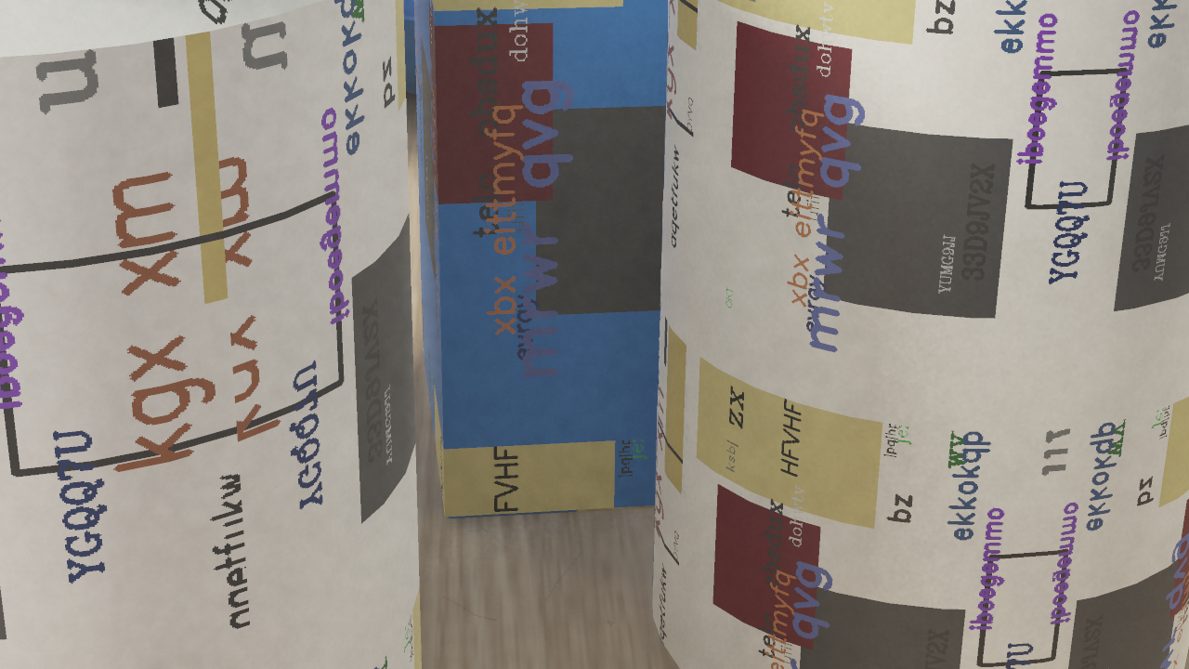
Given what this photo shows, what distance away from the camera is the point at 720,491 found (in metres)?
0.263

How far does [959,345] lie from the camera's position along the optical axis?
23.8cm

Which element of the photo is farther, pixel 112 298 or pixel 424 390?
pixel 424 390

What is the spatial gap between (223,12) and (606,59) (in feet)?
0.412

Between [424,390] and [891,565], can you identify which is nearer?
[891,565]

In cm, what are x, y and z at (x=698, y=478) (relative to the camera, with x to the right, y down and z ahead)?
(1.3, 1.9, 26.7)

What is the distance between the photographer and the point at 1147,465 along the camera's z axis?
25.1 centimetres

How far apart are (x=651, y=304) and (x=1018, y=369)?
9.0cm

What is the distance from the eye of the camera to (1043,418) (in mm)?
242

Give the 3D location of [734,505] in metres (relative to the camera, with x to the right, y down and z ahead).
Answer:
(0.018, 0.022, 0.261)

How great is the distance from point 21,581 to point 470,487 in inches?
5.51

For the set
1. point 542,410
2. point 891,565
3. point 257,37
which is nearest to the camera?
point 257,37

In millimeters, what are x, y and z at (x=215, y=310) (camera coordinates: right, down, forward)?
(-35, -2, 189)

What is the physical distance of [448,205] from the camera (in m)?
0.308

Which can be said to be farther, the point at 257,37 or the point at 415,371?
the point at 415,371

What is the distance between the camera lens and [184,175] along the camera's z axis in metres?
0.183

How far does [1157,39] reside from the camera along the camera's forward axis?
22.5 cm

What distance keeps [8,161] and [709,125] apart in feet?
0.317

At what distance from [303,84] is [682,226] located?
0.262 feet

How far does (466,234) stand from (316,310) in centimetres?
11.2

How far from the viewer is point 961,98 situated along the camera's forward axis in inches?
8.88

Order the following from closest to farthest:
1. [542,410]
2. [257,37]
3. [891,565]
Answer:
[257,37] < [891,565] < [542,410]

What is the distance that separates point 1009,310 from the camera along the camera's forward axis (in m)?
0.236
